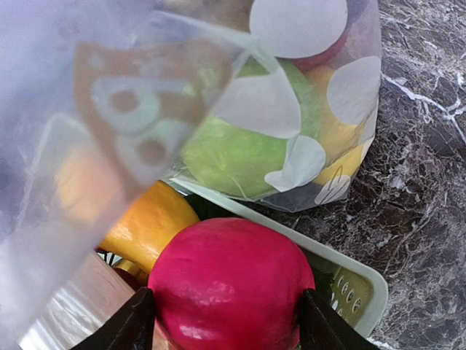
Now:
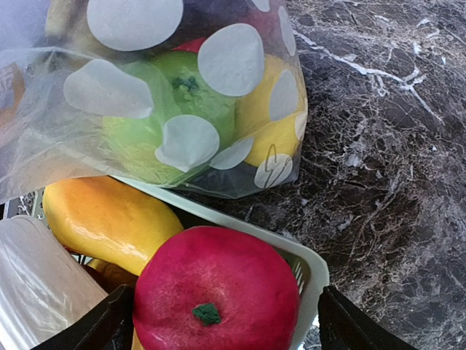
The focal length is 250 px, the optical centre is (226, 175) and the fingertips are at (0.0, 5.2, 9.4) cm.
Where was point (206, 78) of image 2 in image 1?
[331, 102]
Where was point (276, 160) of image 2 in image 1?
[339, 180]
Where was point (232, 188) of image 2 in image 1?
[295, 203]
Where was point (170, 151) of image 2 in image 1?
[285, 173]
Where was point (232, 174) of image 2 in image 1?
[301, 192]
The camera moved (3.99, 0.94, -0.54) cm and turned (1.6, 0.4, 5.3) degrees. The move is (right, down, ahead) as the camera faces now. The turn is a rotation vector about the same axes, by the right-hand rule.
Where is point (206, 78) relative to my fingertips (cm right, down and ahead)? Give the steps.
In image 1: (331, 102)
Lens distortion: too large to triangulate
Estimated depth ≈ 8.1 cm
Right of the camera ≈ -0.7 cm
Down from the camera ≈ -3.3 cm
Offset = (right, down, depth) − fingertips = (-0.7, -3.3, 8.1) − (0.0, 5.2, 9.4) = (-0.7, -8.5, -1.3) cm
Between the fingers? no
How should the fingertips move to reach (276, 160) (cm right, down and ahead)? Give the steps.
In image 1: (339, 180)
Lens distortion: too large to triangulate
Estimated depth ≈ 15.0 cm
Right of the camera = (x − centre x) × depth ÷ focal length = (276 − 226) × 15.0 ÷ 250 = 3.0 cm
Down from the camera = (y − centre y) × depth ÷ focal length = (160 − 175) × 15.0 ÷ 250 = -0.9 cm
Offset = (right, down, depth) − fingertips = (3.0, -0.9, 15.0) − (0.0, 5.2, 9.4) = (3.0, -6.1, 5.6) cm
Between the fingers? no
